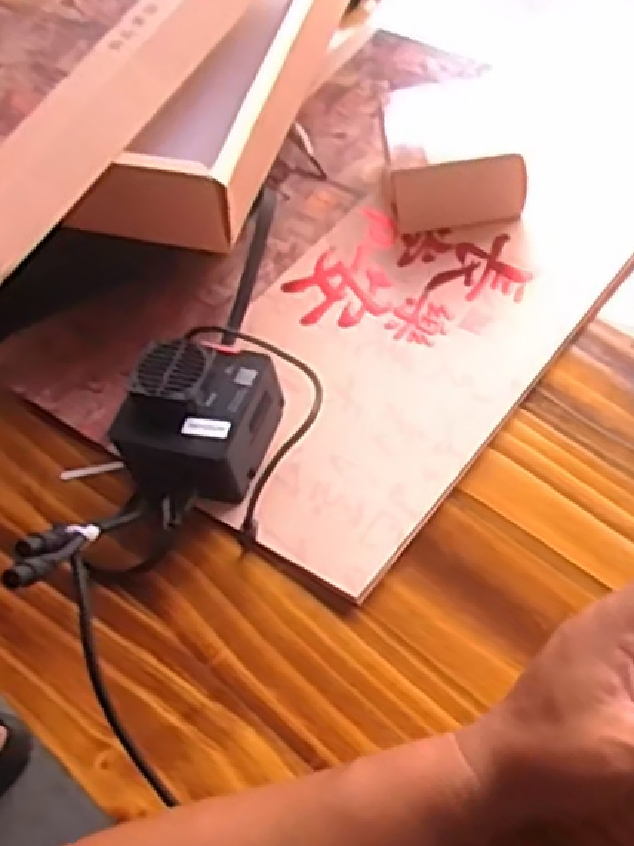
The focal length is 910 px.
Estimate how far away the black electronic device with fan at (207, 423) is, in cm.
50.4
